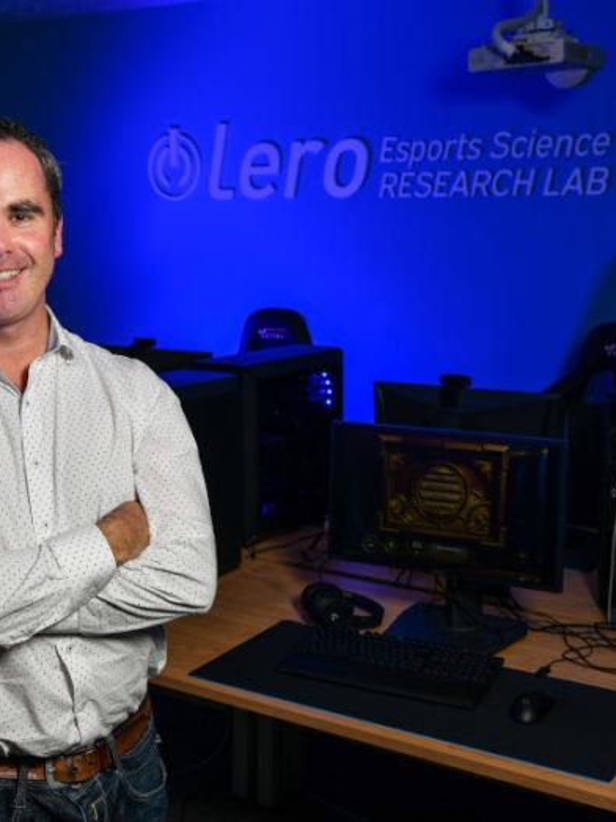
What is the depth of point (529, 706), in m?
2.070
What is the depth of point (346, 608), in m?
2.580
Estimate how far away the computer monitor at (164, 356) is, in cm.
355.1
